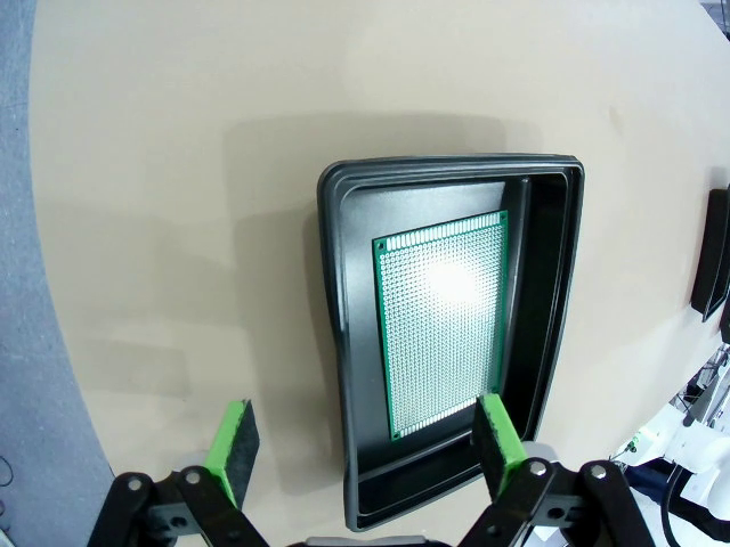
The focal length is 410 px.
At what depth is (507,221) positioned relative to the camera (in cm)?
21.0

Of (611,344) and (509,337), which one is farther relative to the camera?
(611,344)

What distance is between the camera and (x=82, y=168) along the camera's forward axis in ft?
0.38

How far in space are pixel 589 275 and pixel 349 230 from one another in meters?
0.20

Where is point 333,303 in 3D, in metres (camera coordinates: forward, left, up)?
(0.145, 0.011, -0.009)

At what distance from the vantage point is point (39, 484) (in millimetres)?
865

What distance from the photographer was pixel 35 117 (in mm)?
101

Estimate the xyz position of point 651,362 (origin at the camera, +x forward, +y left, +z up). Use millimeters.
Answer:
(415, -355, -103)

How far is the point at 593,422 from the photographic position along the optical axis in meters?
0.37

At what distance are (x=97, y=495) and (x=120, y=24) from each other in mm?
1401

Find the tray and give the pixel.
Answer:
(359, 342)

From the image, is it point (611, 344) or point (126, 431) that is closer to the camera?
point (126, 431)

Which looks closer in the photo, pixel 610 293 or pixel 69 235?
pixel 69 235

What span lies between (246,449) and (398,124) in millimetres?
140

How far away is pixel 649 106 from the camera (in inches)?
10.14

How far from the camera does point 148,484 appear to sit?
0.09 m

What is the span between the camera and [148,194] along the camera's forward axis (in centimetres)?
13.0

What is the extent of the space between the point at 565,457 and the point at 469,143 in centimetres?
34.6

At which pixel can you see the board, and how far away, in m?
(446,325), 0.214 m
